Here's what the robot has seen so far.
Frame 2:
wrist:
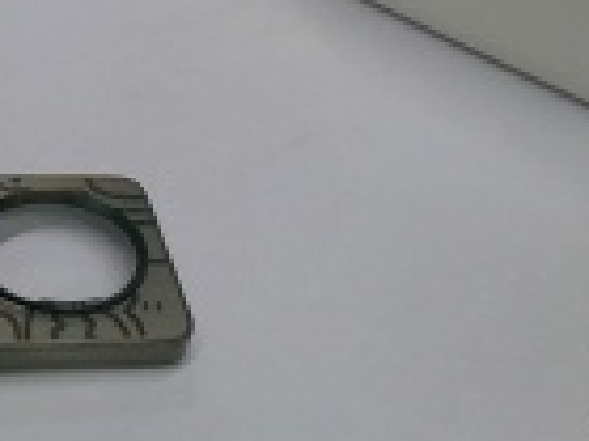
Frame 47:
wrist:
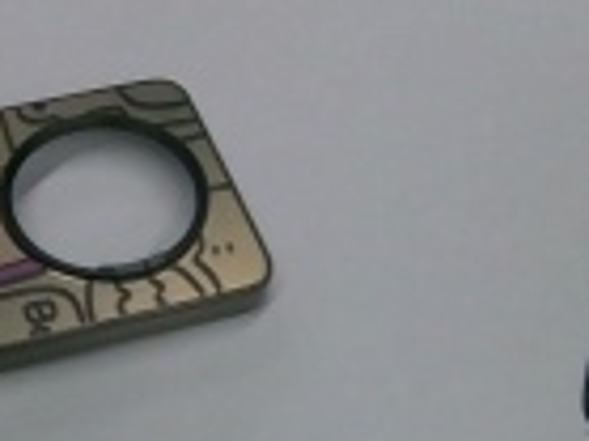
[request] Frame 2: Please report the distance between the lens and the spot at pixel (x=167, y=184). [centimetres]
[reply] 33.3 cm
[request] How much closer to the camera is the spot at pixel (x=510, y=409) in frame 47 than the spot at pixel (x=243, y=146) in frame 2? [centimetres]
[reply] 12.9 cm
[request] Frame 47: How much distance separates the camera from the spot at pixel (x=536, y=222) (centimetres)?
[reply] 27.5 cm
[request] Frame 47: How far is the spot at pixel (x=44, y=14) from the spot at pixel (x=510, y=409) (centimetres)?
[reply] 18.4 cm
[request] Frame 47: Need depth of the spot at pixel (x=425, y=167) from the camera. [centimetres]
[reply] 28.1 cm
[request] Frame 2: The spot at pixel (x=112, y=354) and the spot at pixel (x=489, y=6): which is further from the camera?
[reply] the spot at pixel (x=489, y=6)
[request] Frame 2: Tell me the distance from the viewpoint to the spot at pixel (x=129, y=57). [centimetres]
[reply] 40.1 cm
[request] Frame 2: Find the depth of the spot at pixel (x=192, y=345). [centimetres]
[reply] 27.1 cm
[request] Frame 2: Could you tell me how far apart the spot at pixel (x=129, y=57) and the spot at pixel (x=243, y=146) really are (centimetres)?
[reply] 7.6 cm
